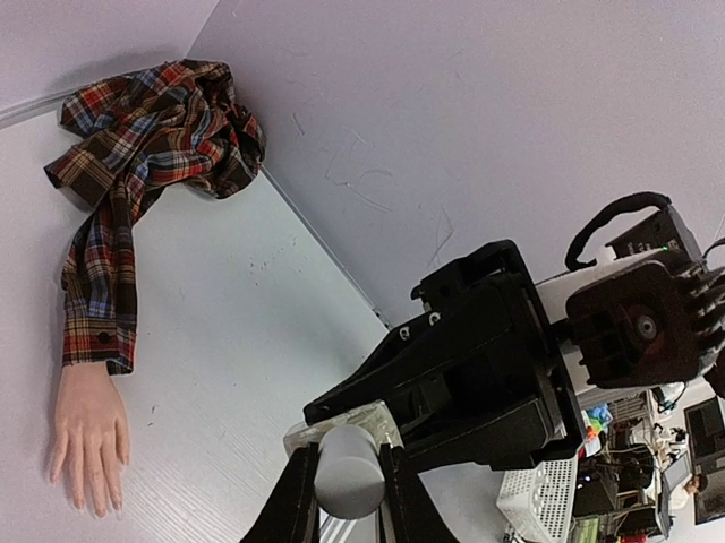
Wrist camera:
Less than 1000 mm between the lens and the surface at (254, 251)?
yes
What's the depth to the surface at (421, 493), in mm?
69 mm
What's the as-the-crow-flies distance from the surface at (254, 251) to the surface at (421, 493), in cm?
58.0 cm
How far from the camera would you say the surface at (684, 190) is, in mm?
404 mm
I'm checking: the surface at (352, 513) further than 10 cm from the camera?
no
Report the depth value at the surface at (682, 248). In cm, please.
13.9 cm
